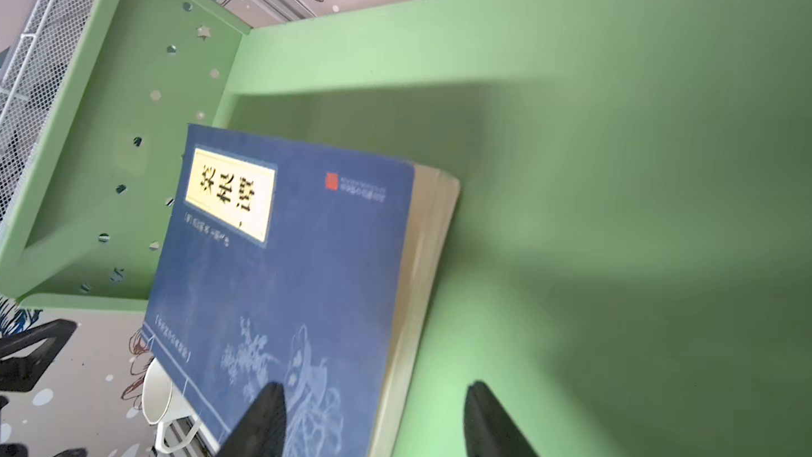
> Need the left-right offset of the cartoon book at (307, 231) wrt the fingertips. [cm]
Approximately 2.5 cm to the left.
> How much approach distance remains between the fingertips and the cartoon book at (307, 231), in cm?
The cartoon book at (307, 231) is 6.7 cm ahead.
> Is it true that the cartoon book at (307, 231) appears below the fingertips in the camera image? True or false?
False.
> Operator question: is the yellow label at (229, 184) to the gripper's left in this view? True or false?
true
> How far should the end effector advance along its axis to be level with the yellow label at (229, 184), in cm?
11.3 cm along the approach axis.
